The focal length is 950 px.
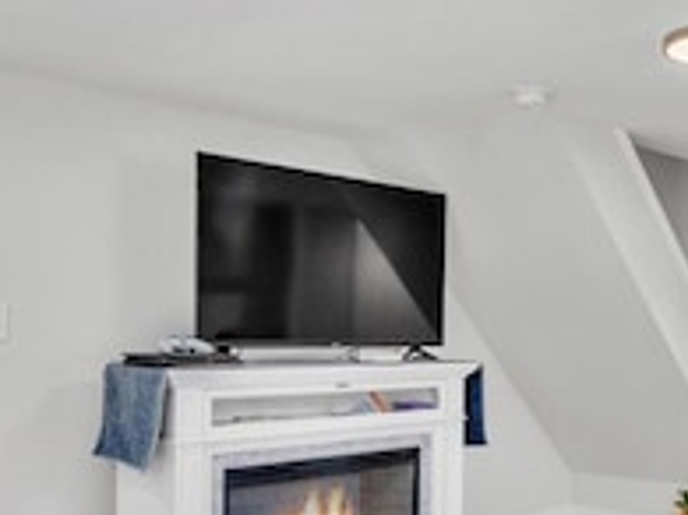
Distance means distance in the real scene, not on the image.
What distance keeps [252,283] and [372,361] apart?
60cm

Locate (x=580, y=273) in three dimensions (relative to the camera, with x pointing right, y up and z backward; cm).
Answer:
(108, -7, -425)

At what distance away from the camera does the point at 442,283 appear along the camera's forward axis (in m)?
4.32

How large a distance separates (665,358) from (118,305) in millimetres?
2356

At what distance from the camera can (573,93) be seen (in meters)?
3.30

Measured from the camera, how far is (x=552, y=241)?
423 centimetres

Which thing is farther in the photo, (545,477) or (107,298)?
(545,477)

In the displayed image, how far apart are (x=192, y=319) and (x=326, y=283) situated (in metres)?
0.52

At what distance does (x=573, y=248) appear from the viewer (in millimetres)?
4164

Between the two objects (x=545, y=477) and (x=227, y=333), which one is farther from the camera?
(x=545, y=477)

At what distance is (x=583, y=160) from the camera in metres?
3.80

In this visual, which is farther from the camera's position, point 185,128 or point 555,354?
point 555,354

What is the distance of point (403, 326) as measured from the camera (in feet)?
13.7

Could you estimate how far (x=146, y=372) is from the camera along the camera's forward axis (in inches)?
131

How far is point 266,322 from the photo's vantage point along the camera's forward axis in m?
3.78

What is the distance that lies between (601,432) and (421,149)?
6.21ft

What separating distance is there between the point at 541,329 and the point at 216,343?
1.77m

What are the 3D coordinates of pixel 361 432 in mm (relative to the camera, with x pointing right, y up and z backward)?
(88, -673, -3724)

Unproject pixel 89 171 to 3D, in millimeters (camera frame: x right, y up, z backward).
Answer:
(-847, 295, -3761)

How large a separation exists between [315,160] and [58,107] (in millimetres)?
1074

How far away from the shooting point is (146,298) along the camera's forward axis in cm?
386
